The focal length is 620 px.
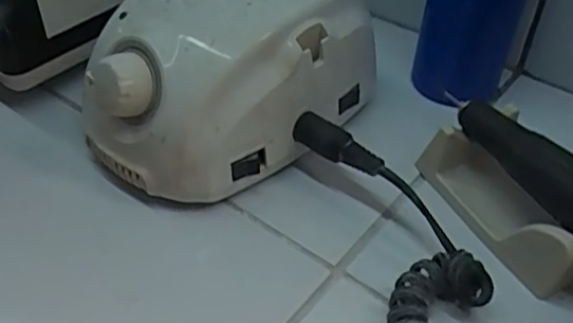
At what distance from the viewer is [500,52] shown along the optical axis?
0.351 m

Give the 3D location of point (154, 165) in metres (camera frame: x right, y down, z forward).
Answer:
(-0.059, 0.002, 0.276)

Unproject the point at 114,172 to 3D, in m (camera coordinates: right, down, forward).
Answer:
(-0.082, 0.005, 0.293)

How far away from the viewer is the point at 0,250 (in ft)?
1.194

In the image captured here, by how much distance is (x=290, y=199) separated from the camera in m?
0.304

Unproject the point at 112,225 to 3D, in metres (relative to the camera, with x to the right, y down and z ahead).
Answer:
(-0.088, 0.032, 0.311)

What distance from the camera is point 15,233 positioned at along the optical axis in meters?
0.360

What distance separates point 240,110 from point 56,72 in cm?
12.6

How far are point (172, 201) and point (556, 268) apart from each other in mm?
166

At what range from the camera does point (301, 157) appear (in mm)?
316

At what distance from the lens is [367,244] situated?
28.4 centimetres

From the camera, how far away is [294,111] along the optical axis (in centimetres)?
29.3

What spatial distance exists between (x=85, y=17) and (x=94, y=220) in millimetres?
108

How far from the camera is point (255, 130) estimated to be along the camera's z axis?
279mm

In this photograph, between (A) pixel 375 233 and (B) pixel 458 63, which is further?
(B) pixel 458 63

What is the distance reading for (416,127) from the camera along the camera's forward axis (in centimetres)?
36.8

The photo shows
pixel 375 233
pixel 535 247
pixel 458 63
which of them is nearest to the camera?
pixel 535 247

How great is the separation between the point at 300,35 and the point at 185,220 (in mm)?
102

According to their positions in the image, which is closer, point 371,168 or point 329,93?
point 371,168

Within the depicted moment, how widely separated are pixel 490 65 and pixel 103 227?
0.759ft

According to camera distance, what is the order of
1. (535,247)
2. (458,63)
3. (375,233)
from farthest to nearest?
1. (458,63)
2. (375,233)
3. (535,247)

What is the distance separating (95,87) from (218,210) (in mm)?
79
